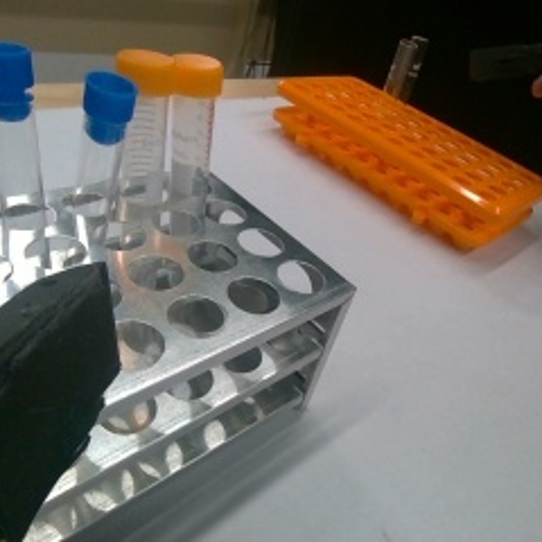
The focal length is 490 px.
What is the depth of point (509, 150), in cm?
114.9
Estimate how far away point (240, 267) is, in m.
0.180
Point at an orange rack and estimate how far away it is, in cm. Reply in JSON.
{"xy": [461, 190], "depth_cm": 37.0}
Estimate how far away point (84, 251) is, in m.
0.164
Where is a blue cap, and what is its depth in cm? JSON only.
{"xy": [109, 95], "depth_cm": 15.3}
